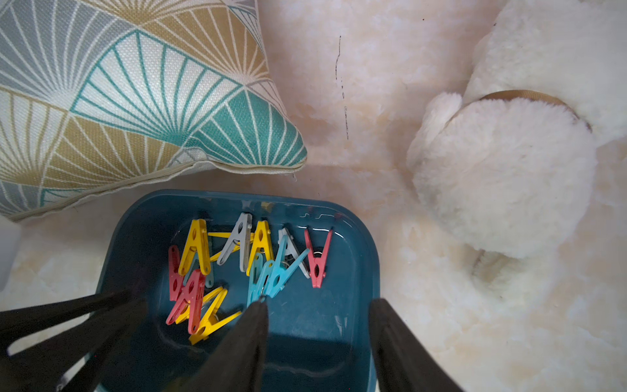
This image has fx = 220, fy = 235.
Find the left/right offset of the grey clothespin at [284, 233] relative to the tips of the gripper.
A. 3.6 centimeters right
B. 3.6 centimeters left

B.

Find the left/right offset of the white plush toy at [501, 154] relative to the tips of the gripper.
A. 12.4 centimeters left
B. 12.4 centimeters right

B.

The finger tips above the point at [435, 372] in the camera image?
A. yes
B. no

A.

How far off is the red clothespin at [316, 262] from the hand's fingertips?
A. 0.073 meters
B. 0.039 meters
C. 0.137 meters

C.

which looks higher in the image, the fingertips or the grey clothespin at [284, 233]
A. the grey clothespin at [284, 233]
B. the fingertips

A.

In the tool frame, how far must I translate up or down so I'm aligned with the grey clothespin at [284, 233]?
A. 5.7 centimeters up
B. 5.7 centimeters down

B.

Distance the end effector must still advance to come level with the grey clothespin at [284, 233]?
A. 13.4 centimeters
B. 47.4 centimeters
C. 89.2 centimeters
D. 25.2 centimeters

A.

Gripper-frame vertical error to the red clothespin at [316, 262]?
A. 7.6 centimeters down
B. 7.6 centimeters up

A.

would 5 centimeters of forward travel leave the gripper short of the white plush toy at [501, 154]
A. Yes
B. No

A.

